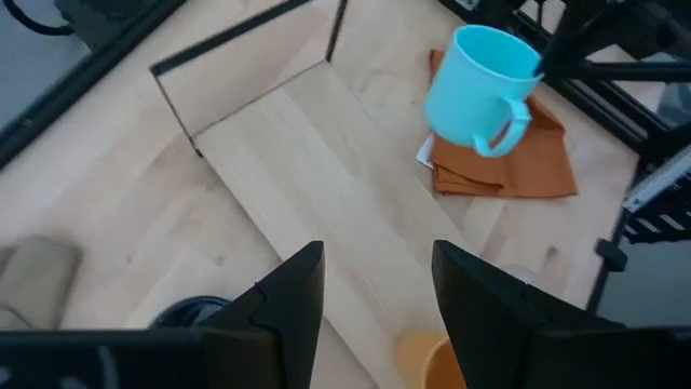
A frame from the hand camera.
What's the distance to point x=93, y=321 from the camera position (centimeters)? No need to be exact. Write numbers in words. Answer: Thirty-seven centimetres.
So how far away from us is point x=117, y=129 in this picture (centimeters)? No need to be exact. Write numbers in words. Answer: Forty-two centimetres.
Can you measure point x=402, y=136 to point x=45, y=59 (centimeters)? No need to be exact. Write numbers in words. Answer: One hundred thirty-five centimetres.
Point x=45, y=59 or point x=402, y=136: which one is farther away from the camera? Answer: Point x=45, y=59.
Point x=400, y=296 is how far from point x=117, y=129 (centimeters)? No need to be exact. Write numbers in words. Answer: Thirty-nine centimetres.
